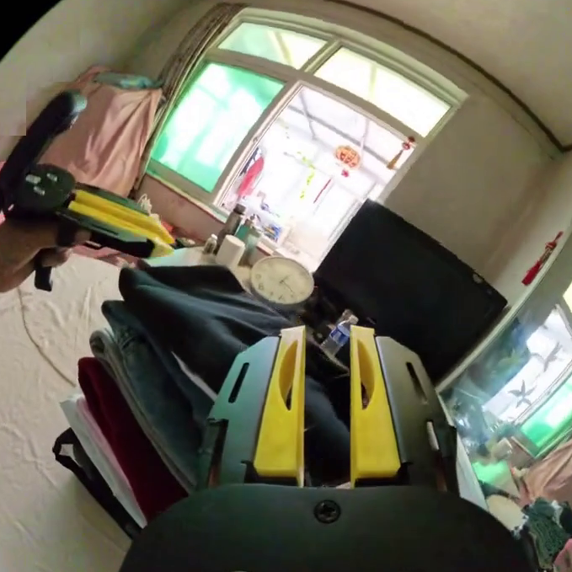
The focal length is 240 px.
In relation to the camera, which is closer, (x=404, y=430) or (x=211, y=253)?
(x=404, y=430)

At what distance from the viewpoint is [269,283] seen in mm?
1119

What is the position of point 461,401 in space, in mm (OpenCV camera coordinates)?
(608, 382, 601)

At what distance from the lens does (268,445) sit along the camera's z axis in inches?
2.33

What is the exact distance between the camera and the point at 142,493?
0.549 feet

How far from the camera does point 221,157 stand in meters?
1.544

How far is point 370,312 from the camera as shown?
1003mm

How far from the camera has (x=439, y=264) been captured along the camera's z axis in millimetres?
842

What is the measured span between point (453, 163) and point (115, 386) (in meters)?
1.445

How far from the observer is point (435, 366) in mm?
800

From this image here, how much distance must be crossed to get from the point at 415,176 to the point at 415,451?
49.98 inches

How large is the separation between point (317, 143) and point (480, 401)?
2.710 metres

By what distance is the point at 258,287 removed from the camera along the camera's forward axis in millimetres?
1075

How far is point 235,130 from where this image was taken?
4.907 feet

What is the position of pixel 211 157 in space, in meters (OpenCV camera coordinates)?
(-0.541, -0.921, 1.560)

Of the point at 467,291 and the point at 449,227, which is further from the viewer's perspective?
the point at 449,227

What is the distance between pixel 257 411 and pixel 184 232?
5.291ft

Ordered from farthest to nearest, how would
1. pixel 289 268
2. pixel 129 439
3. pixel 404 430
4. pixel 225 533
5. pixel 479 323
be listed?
pixel 289 268
pixel 479 323
pixel 129 439
pixel 404 430
pixel 225 533

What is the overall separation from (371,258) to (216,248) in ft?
2.627

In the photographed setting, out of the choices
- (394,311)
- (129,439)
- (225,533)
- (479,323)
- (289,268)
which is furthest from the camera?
(289,268)

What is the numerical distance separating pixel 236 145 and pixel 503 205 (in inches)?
64.24

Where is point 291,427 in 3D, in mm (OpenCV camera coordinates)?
(1, 43, 64)
